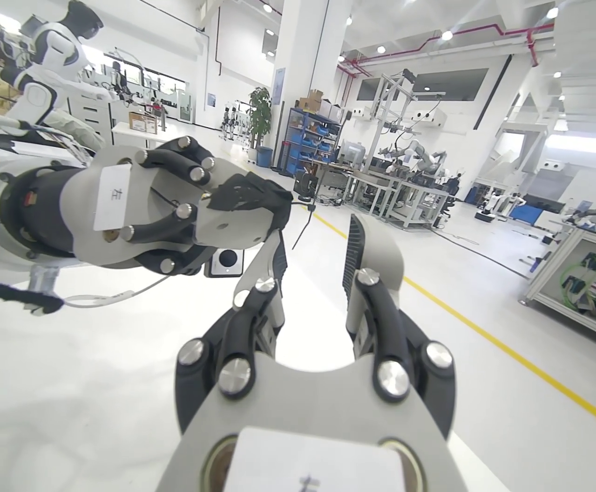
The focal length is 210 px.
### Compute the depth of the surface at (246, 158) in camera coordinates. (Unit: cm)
It's roughly 557.0 cm from the lens.

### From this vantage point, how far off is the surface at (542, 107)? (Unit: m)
Approximately 5.089 m.

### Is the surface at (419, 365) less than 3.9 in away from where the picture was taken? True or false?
true

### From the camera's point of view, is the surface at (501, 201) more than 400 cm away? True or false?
true

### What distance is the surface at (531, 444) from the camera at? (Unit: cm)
About 97.1 cm.

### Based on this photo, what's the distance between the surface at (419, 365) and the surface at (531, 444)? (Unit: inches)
Approximately 65.7 in.

